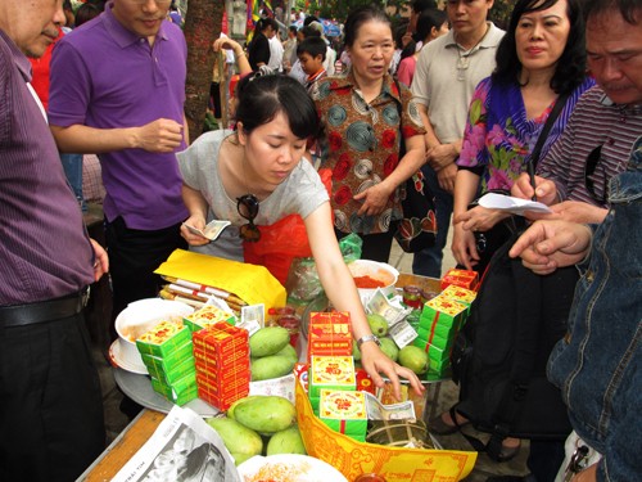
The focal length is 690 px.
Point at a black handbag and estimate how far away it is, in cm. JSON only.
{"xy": [512, 354], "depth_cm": 154.5}
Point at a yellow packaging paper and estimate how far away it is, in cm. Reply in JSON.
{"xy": [226, 276], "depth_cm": 175.0}
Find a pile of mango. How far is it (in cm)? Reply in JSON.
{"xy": [260, 427], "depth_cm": 139.5}
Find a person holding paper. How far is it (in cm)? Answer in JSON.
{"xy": [275, 194], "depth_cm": 192.7}
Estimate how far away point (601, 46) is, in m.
1.350
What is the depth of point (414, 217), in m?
2.443
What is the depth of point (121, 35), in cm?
209.3
